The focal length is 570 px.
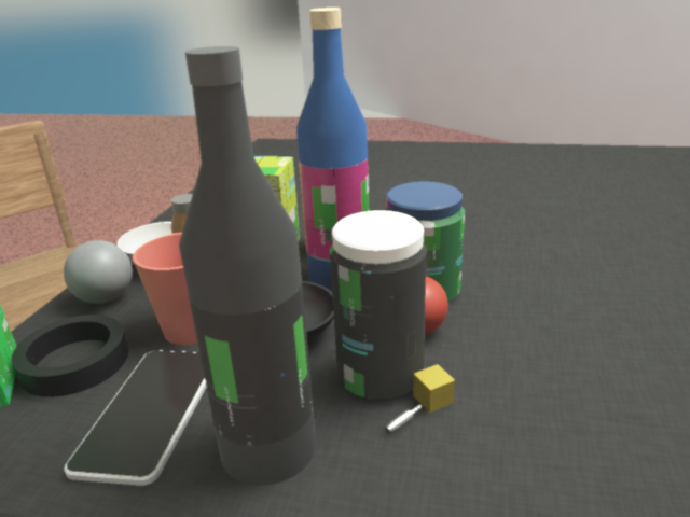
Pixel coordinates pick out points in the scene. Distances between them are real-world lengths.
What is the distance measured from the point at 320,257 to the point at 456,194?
0.17 m

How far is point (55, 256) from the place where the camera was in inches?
68.24

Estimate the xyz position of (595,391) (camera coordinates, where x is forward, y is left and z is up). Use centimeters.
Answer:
(49.8, -21.8, -11.6)

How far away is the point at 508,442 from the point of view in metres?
0.45

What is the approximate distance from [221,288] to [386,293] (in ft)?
0.47

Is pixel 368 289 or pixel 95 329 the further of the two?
pixel 95 329

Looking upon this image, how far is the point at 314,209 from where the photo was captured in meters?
0.63

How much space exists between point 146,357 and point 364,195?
283 millimetres

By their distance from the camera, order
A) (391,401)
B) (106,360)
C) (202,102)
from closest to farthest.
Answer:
1. (202,102)
2. (391,401)
3. (106,360)

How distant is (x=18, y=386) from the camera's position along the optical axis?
1.770 ft

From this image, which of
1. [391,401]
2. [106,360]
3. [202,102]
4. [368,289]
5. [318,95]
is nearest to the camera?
[202,102]

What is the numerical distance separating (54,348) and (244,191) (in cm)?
36.9

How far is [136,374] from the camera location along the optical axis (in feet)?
1.75

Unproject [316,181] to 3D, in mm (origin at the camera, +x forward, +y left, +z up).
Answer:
(610, 30, 82)

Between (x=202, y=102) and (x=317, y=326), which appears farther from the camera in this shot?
(x=317, y=326)

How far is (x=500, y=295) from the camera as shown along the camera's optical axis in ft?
2.12

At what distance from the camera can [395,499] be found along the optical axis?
1.338 feet

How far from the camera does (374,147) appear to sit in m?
1.18

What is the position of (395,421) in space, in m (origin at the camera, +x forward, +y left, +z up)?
(0.464, -0.041, -0.132)

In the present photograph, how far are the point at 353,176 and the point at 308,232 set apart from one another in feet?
0.28

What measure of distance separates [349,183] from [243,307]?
28.9cm

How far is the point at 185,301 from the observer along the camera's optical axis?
556mm

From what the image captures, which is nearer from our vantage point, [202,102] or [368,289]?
[202,102]
